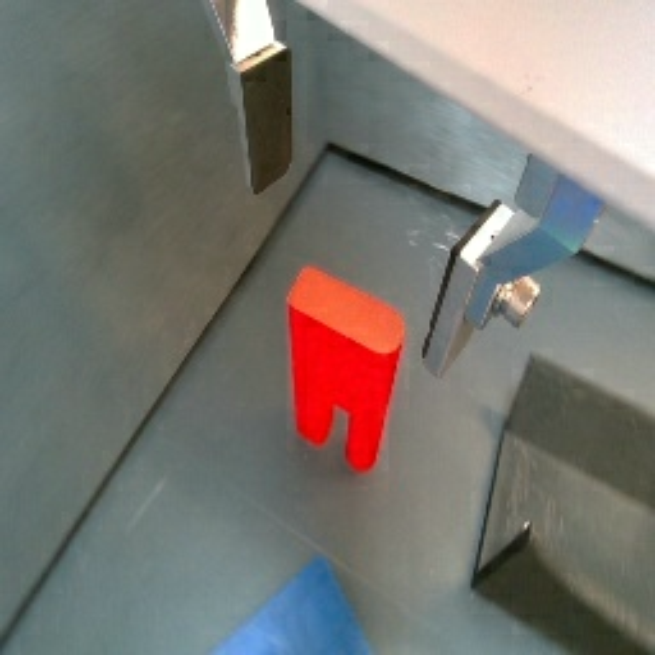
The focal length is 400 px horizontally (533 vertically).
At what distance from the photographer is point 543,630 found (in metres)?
0.204

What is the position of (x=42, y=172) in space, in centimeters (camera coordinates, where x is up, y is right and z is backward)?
(6.8, -15.9, -22.7)

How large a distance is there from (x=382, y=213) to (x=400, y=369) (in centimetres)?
12.1

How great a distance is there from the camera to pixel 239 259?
31.1 cm

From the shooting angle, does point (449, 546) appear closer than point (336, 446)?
Yes

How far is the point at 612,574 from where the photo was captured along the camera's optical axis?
0.217m

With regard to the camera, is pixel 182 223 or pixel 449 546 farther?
pixel 182 223

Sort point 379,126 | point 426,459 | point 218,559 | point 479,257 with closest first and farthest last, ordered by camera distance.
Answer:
point 479,257 → point 218,559 → point 426,459 → point 379,126

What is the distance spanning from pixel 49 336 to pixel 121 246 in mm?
58

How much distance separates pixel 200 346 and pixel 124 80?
14.1 cm

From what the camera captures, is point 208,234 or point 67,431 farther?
point 208,234

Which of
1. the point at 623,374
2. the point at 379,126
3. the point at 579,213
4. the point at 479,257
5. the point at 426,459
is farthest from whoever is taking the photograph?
the point at 379,126

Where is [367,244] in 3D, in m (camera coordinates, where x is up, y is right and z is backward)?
(0.054, 0.040, -0.337)

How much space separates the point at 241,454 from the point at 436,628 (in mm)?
134

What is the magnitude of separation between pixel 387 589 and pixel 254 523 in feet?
0.264

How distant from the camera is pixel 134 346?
25.4cm

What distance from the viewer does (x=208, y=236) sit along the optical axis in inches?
11.59

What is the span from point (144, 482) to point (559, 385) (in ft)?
0.842

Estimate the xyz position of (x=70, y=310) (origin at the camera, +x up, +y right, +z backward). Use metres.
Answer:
(0.008, -0.145, -0.232)

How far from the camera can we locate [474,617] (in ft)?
0.700

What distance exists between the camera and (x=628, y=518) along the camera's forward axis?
0.230 m

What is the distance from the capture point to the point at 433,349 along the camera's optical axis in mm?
137

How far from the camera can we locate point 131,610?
215mm
